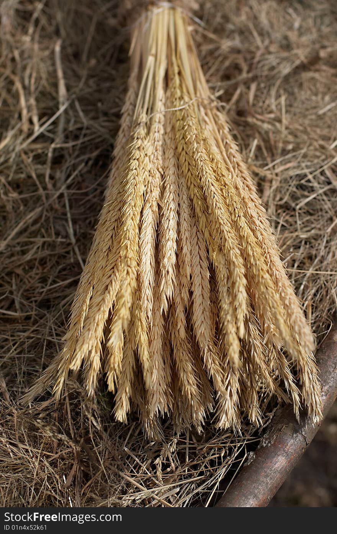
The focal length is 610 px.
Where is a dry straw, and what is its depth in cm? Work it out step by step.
Location: (185, 262)
Opposite edges: (156, 8), (201, 428)
Apparent span = √((201 − 156)² + (428 − 8)²) = 422 px
Actual span ≈ 32.0 cm
Distance from the camera = focal length × actual span ÷ apparent span = 610 × 32.0 ÷ 422 = 46.3 cm
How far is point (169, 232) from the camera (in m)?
0.464
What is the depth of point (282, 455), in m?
0.474
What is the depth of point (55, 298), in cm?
57.0
